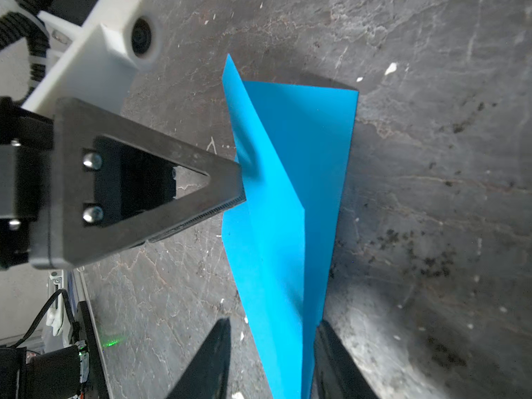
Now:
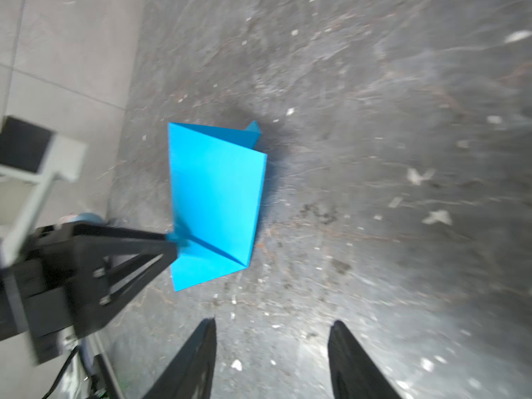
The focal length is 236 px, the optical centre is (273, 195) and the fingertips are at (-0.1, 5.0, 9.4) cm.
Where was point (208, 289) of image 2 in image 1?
[213, 288]
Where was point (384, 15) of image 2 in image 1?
out of view
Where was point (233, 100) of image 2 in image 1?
[287, 33]
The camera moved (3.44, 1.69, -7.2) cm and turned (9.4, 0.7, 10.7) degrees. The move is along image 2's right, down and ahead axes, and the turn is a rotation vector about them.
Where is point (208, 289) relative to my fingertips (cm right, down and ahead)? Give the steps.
Match in image 1: (213, 288)
Lens distortion: small
Without the rotation = (213, 288) rotated by (-9.4, -0.7, -10.7) degrees = (228, 348)
Disparity in y = 348 − 289 = 59 px
Pixels from centre = 348 − 195 = 153 px
Depth = (focal length × move down − pixels from centre × move ahead) ÷ disparity = (236 × 1.69 − 153 × (-7.2)) ÷ 59 = (398.84 − (-1101.6)) ÷ 59 = 1500.44 ÷ 59 = 25.4 cm
Right of the camera ≈ -6.9 cm
Down from the camera ≈ 9.4 cm
From the fingertips = (right, down, depth) − fingertips = (-6.9, 9.4, 25.4) − (-0.1, 5.0, 9.4) = (-6.8, 4.4, 16.0) cm
If I closed now, would that point be between the fingertips? no
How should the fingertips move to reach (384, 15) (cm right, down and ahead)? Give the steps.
Match in image 1: out of view, so can't triangulate
Depth by eye ≈ 15.9 cm
Right of the camera ≈ 7.5 cm
Down from the camera ≈ -11.4 cm
From the fingertips = (right, down, depth) − fingertips = (7.5, -11.4, 15.9) − (-0.1, 5.0, 9.4) = (7.6, -16.4, 6.5) cm
If I closed now, would that point be between the fingertips? no
